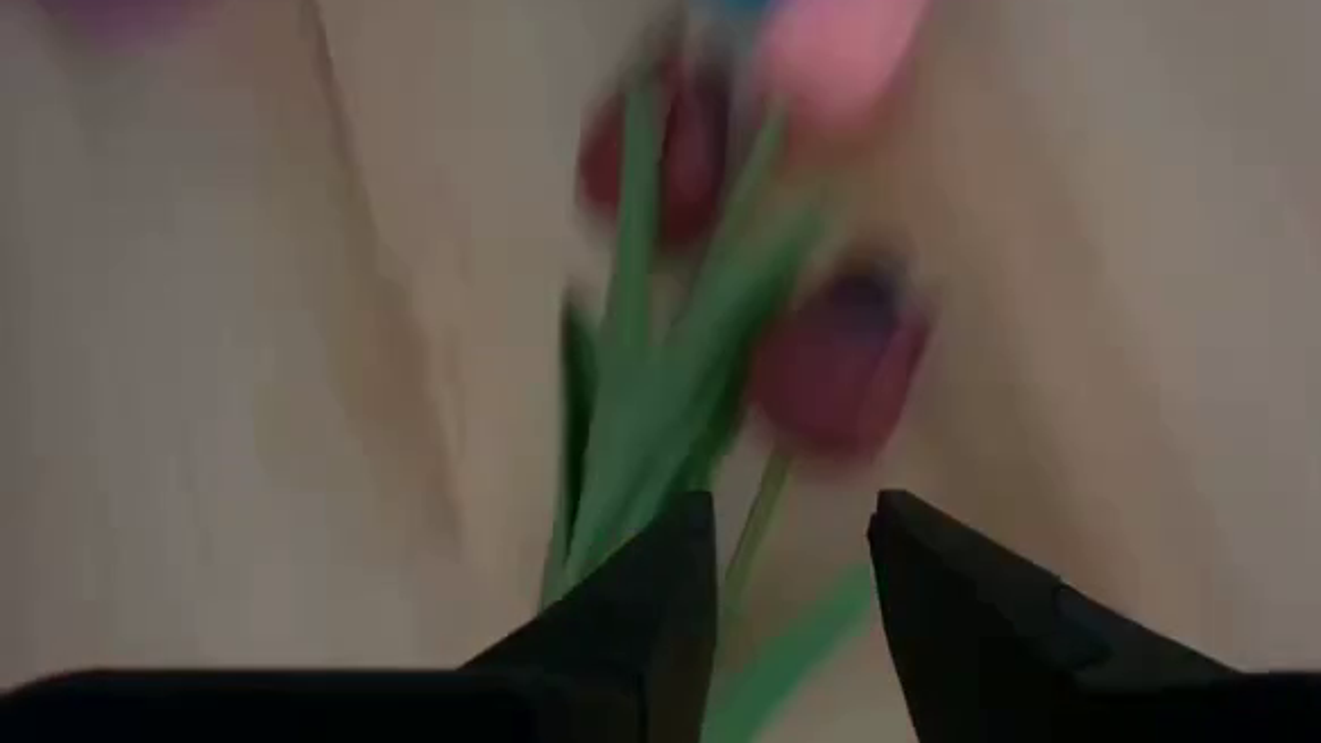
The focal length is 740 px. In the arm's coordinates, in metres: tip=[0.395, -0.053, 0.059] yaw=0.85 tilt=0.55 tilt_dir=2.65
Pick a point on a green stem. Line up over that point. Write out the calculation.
Green stem: pixel (764, 510)
Spot straight below the gripper: (816, 520)
Error right in the picture ≈ -0.012 m
Error up in the picture ≈ 0.003 m
Picture right, in the arm's axes = (cos(yaw), sin(yaw)) = (cos(0.85), sin(0.85)) = (0.660, 0.751)
Picture up, in the arm's axes = (-sin(yaw), cos(yaw)) = (-0.751, 0.660)
Move = error right × picture right + error up × picture up = -0.012 × (0.660, 0.751) + 0.003 × (-0.751, 0.660) = (-0.010, -0.007) m
Goal = tip + move = (0.395, -0.053) + (-0.010, -0.007) = (0.385, -0.060) m
Distance to move = √((-0.010)² + (-0.007)²) = 0.012 m
Already lined up (within 0.02 m)? 0.012 < 0.02, so yes
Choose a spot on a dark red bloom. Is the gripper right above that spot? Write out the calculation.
Dark red bloom: pixel (837, 368)
Spot straight below the gripper: (816, 520)
Error right in the picture ≈ 0.005 m
Error up in the picture ≈ 0.030 m
Picture right, in the arm's axes = (cos(yaw), sin(yaw)) = (cos(0.85), sin(0.85)) = (0.660, 0.751)
Picture up, in the arm's axes = (-sin(yaw), cos(yaw)) = (-0.751, 0.660)
Move = error right × picture right + error up × picture up = 0.005 × (0.660, 0.751) + 0.030 × (-0.751, 0.660) = (-0.019, 0.024) m
Goal = tip + move = (0.395, -0.053) + (-0.019, 0.024) = (0.376, -0.029) m
Distance to move = √((-0.019)² + 0.024²) = 0.031 m
Lined up (within 0.02 m)? 0.031 ≥ 0.02, so no
